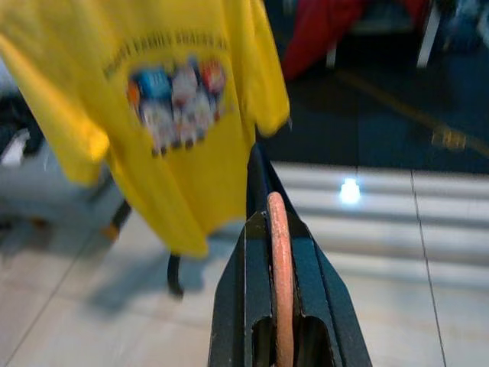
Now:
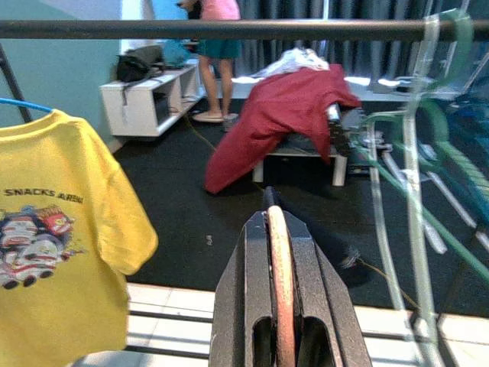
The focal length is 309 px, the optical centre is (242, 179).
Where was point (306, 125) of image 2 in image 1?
out of view
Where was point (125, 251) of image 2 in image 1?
[271, 109]
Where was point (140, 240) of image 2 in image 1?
[283, 98]
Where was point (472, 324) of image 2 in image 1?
out of view
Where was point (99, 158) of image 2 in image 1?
[250, 2]
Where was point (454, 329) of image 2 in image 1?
out of view
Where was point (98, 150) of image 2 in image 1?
out of view
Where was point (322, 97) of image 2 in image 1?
out of view
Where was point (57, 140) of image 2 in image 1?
out of view
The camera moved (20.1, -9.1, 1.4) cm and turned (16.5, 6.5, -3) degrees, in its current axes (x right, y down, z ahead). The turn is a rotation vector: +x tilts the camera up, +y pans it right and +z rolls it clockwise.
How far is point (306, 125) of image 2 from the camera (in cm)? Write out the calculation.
Same point in image 1: out of view, so can't triangulate
Depth ≈ 136.0 cm
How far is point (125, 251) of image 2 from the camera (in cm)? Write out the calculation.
Same point in image 1: (271, 109)
Lens distortion: small
Corrected for the turn = (271, 109) rotated by (-16.5, -6.5, 3) degrees = (237, 200)
Parallax in x = 237 − 125 = 112 px
Pixels from centre = 237 − 242 = -5 px
Depth = (focal length × move right − pixels from centre × move ahead) / parallax = (309 × 20.1 − (-5) × 1.4) / 112 = (6210.9 − (-7)) / 112 = 6217.9 / 112 = 55.5 cm
